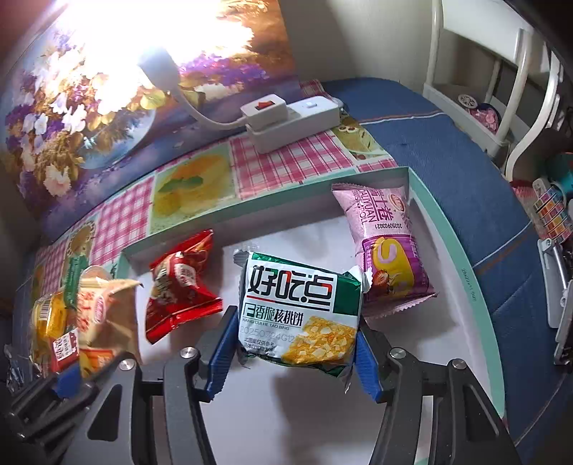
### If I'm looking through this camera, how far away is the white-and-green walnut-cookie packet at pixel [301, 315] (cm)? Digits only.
9.9

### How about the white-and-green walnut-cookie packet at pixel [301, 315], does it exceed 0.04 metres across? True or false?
True.

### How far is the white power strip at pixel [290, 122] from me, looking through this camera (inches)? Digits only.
8.7

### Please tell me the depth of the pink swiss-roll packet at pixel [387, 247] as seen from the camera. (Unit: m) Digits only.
0.129

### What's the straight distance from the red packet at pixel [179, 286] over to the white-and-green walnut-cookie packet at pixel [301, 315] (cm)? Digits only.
8.5

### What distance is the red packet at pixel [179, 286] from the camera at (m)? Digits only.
0.132

